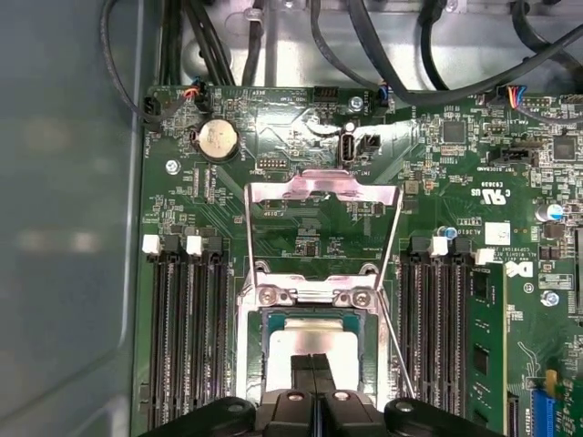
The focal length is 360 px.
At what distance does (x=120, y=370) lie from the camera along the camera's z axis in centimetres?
17.3

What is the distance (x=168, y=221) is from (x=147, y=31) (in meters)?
0.103

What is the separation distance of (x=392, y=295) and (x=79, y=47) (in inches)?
6.83

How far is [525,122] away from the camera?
0.188 metres

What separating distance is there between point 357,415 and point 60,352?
10.6 cm

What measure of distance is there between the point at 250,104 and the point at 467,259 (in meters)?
0.135

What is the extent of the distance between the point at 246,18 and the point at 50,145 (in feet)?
0.454

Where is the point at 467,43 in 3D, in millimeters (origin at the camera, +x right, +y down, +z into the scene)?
(102, -103, 205)

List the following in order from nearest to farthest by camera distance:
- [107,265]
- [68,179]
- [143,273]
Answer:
[68,179] → [107,265] → [143,273]

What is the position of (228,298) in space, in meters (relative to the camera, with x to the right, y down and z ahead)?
(-0.031, 0.038, 0.182)

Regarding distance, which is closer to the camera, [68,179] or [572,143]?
[68,179]

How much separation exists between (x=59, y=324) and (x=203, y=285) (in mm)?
65

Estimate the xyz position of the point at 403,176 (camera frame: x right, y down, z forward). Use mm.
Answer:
(59, -24, 187)

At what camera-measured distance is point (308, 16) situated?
20.5 centimetres

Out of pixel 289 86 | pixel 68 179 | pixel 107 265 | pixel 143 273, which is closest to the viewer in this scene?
pixel 68 179

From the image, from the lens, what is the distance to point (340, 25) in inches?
8.11

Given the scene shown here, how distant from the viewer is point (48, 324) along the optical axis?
4.82 inches

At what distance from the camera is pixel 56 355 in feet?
0.415

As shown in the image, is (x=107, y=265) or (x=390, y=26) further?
(x=390, y=26)

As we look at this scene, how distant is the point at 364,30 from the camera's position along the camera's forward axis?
0.442ft

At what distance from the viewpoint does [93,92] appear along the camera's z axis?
0.146m

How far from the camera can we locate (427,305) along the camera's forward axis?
0.180 m

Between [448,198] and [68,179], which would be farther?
[448,198]
